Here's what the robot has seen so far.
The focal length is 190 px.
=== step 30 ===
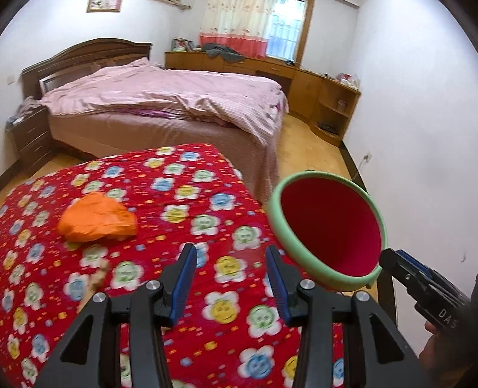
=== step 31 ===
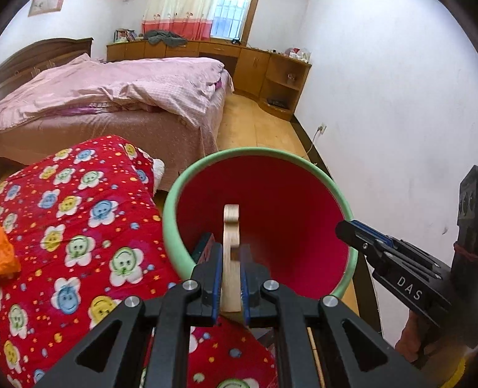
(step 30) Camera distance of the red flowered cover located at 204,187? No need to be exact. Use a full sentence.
The camera sees the red flowered cover located at 204,187 at a depth of 31 centimeters.

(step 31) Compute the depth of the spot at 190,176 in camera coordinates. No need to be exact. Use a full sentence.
The spot at 190,176 has a depth from the camera of 22 centimeters.

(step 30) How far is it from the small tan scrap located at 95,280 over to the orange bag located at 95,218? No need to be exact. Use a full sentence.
The actual distance between the small tan scrap located at 95,280 and the orange bag located at 95,218 is close to 8 centimeters.

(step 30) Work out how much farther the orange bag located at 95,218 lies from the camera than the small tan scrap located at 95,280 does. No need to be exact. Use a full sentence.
With the small tan scrap located at 95,280 set to zero depth, the orange bag located at 95,218 sits at 5 centimeters.

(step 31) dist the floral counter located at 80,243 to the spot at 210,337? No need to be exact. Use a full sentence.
The straight-line distance between the floral counter located at 80,243 and the spot at 210,337 is 15 centimeters.

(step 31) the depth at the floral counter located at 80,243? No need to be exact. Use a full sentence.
Looking through the camera, the floral counter located at 80,243 is about 14 centimeters away.

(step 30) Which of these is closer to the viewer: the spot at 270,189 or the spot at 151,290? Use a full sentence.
Of the spot at 270,189 and the spot at 151,290, the one in front from the camera's view is the spot at 151,290.

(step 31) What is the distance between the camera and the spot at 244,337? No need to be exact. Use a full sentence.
From the look of it, the spot at 244,337 is 12 centimeters from the camera.

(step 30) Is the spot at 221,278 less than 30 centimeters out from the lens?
yes

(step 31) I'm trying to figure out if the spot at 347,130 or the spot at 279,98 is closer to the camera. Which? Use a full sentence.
Between the spot at 279,98 and the spot at 347,130, the nearer to the camera turns out to be the spot at 347,130.

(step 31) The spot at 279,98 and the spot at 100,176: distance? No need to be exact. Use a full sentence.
The segment joining the spot at 279,98 and the spot at 100,176 has a length of 256 centimeters.

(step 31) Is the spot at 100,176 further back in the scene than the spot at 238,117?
no

